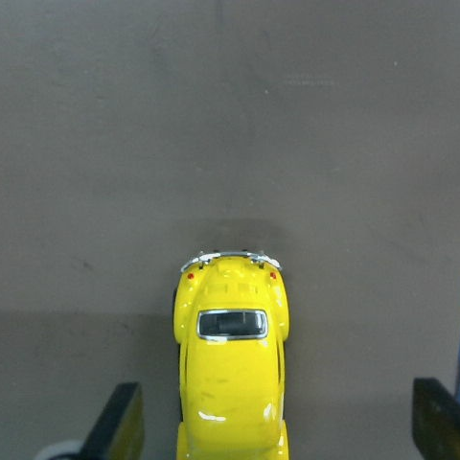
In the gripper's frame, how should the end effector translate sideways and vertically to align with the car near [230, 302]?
0.6 inches to the left; 1.2 inches up

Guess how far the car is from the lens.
about 6.6 inches

